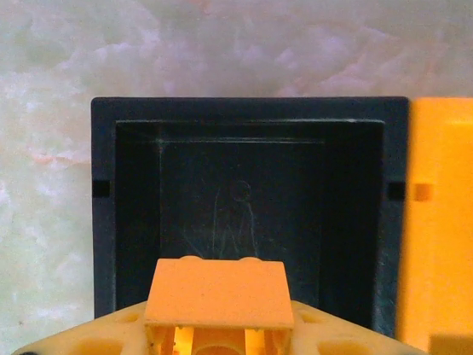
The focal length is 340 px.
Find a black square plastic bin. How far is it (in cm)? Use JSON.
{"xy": [249, 110], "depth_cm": 12.5}
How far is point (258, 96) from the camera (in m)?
0.20
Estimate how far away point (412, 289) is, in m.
0.13
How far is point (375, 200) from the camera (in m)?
0.13
